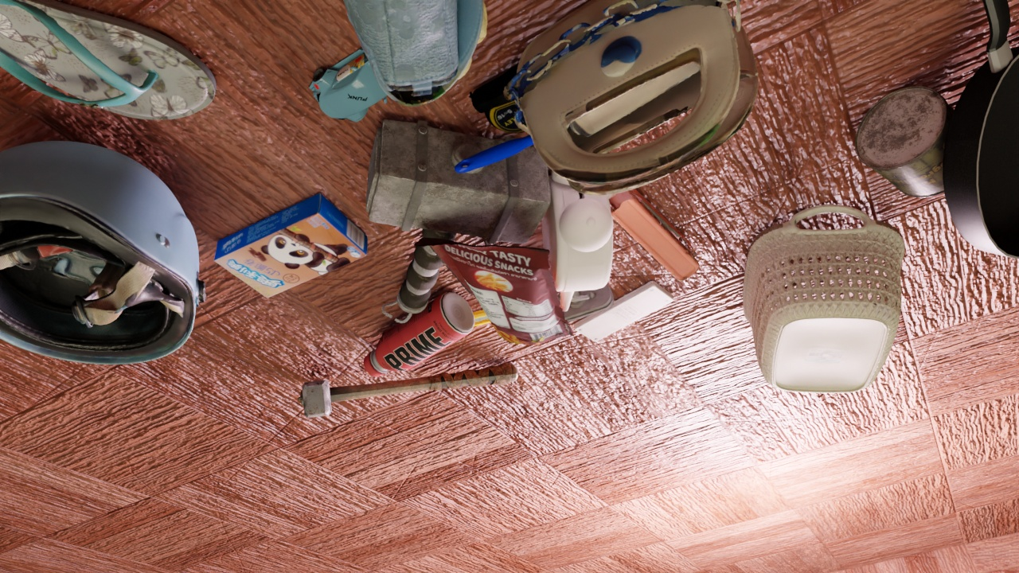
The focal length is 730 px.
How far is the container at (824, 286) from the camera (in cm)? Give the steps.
Opposite edges: (824, 205), (824, 391)
Physical size parallel to the image plane ≈ 23.5 cm
Size in pixels = 391 − 205 = 186 px
Depth = focal length × physical size ÷ size in pixels = 730 × 23.5 ÷ 186 = 92.2 cm
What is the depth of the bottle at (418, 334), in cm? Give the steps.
Opposite edges: (367, 371), (468, 303)
Physical size parallel to the image plane ≈ 16.4 cm
Size in pixels = √((468 − 367)² + (371 − 303)²) = 122 px
Depth = focal length × physical size ÷ size in pixels = 730 × 16.4 ÷ 122 = 98.1 cm
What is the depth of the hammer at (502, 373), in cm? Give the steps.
Opposite edges: (300, 401), (517, 376)
Physical size parallel to the image plane ≈ 32.1 cm
Size in pixels = √((517 − 300)² + (401 − 376)²) = 218 px
Depth = focal length × physical size ÷ size in pixels = 730 × 32.1 ÷ 218 = 107.5 cm
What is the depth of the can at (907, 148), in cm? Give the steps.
Opposite edges: (912, 86), (912, 196)
Physical size parallel to the image plane ≈ 11.2 cm
Size in pixels = 196 − 86 = 110 px
Depth = focal length × physical size ÷ size in pixels = 730 × 11.2 ÷ 110 = 74.3 cm
